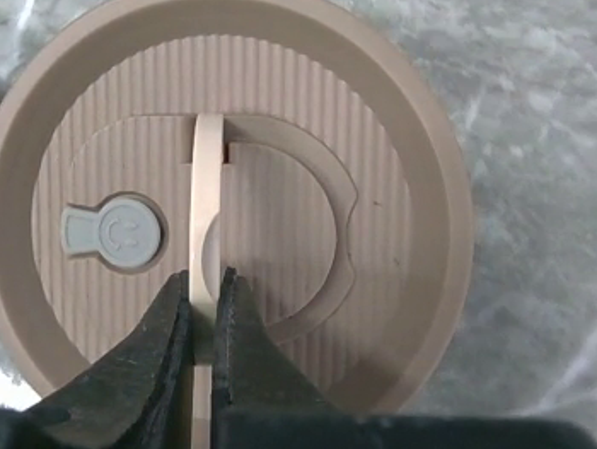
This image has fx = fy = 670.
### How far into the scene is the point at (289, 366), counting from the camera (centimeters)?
I'd estimate 9 centimeters.

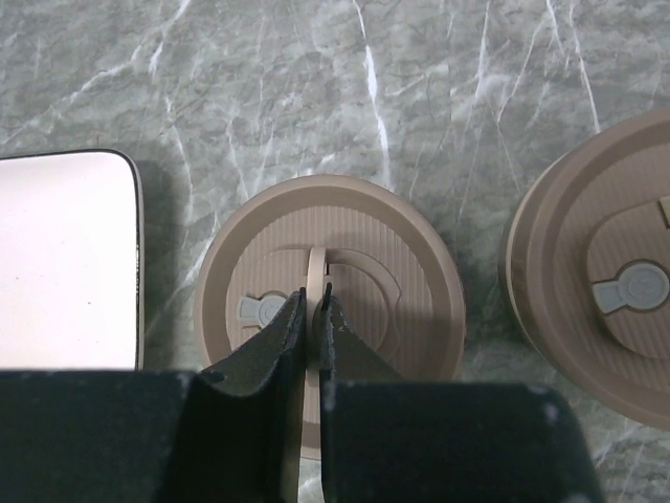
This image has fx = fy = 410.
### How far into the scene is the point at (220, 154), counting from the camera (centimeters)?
I'd estimate 25 centimeters.

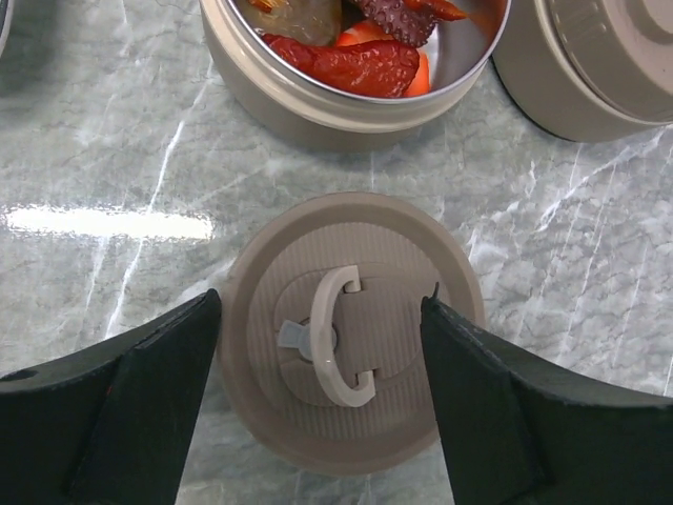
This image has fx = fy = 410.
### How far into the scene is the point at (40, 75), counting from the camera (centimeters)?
I'd estimate 16 centimeters.

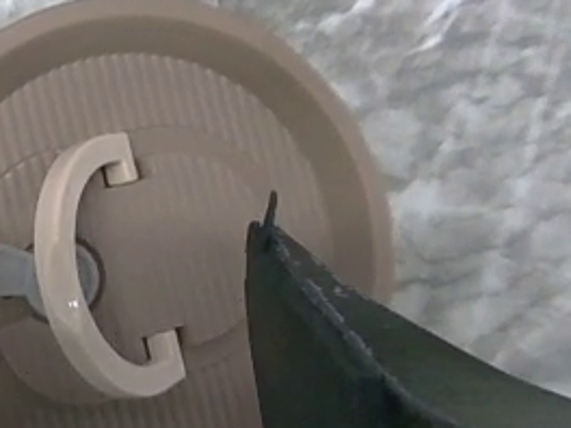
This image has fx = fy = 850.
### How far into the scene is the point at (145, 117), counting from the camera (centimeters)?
I'd estimate 18 centimeters.

